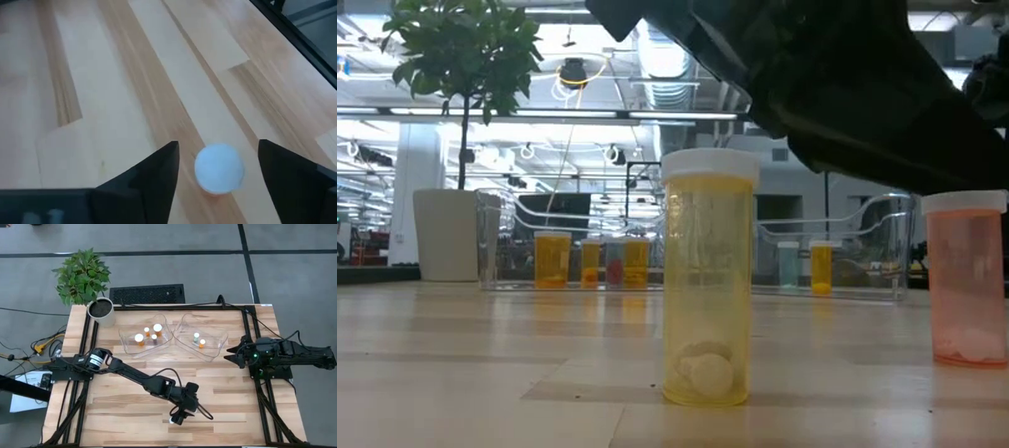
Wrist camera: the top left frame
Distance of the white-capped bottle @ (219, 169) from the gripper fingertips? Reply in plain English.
The Euclidean distance from the gripper fingertips to the white-capped bottle @ (219, 169) is 1.1 cm.

